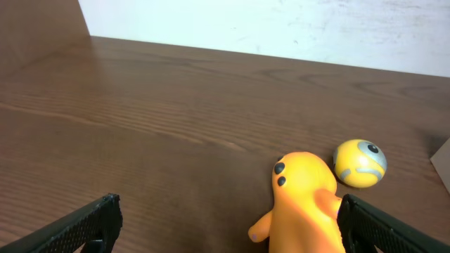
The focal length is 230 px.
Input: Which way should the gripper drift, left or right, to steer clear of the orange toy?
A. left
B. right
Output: A
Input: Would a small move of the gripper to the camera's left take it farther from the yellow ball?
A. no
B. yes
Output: B
